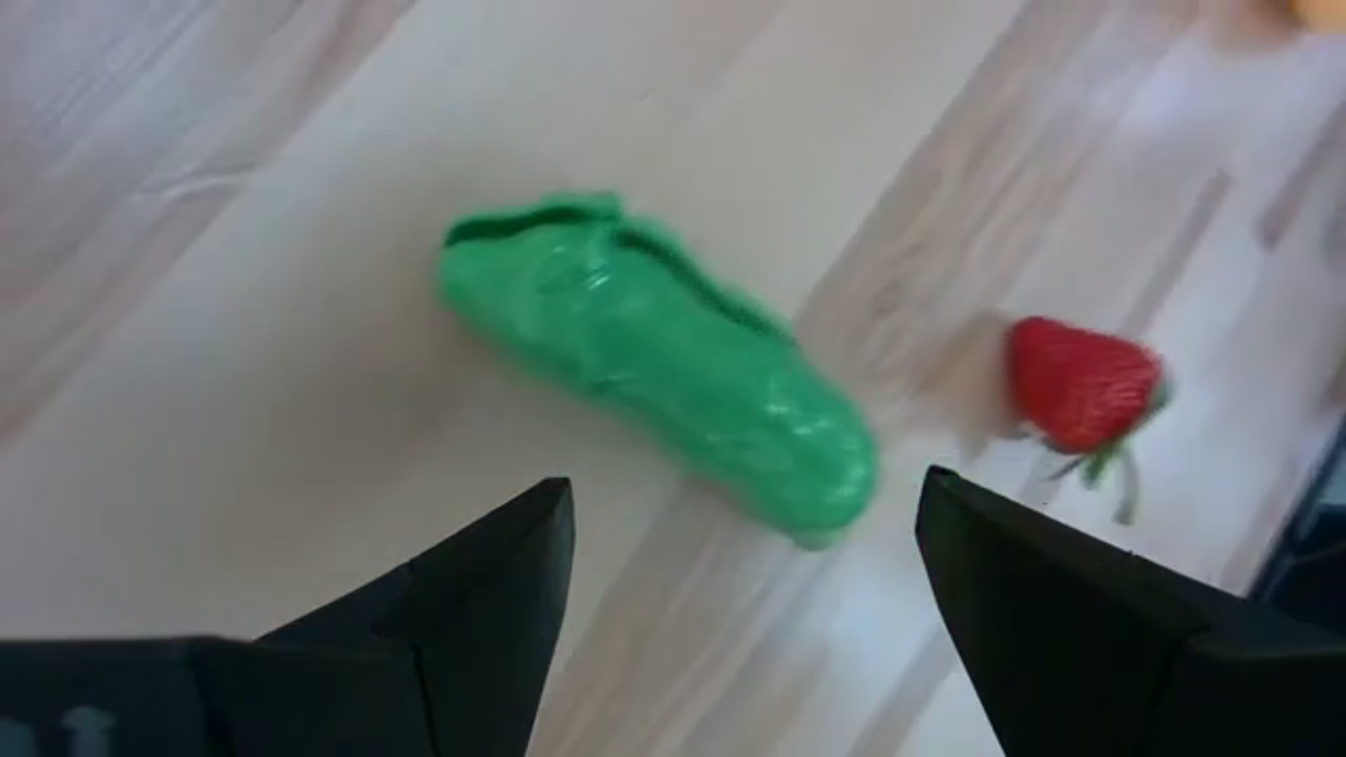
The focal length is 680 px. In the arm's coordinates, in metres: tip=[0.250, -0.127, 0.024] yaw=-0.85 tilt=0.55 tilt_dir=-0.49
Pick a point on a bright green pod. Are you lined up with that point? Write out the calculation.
Bright green pod: at (655, 390)
Going straight down, the gripper lands at: (655, 461)
Offset right in the image: about -0.011 m
Offset up in the image: about 0.018 m
Image right, in the arm's axes = (cos(yaw), sin(yaw)) = (cos(-0.85), sin(-0.85)) = (0.660, -0.751)
Image up, in the arm's axes = (-sin(yaw), cos(yaw)) = (0.751, 0.660)
Move = offset right * image right + offset up * image up = -0.011 * (0.660, -0.751) + 0.018 * (0.751, 0.660) = (0.006, 0.020) m
Target = tip + move = (0.250, -0.127) + (0.006, 0.020) = (0.256, -0.107) m
Distance to move = sqrt(0.006^2 + 0.020^2) = 0.021 m
Lined up (within 0.02 m)? 0.021 >= 0.02, so no
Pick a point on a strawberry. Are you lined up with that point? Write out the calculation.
Strawberry: at (1084, 387)
Going straight down, the gripper lands at: (655, 461)
Offset right in the image: about 0.098 m
Offset up in the image: about 0.010 m
Image right, in the arm's axes = (cos(yaw), sin(yaw)) = (cos(-0.85), sin(-0.85)) = (0.660, -0.751)
Image up, in the arm's axes = (-sin(yaw), cos(yaw)) = (0.751, 0.660)
Move = offset right * image right + offset up * image up = 0.098 * (0.660, -0.751) + 0.010 * (0.751, 0.660) = (0.072, -0.067) m
Target = tip + move = (0.250, -0.127) + (0.072, -0.067) = (0.322, -0.194) m
Distance to move = sqrt(0.072^2 + (-0.067)^2) = 0.098 m
Lined up (within 0.02 m)? 0.098 >= 0.02, so no
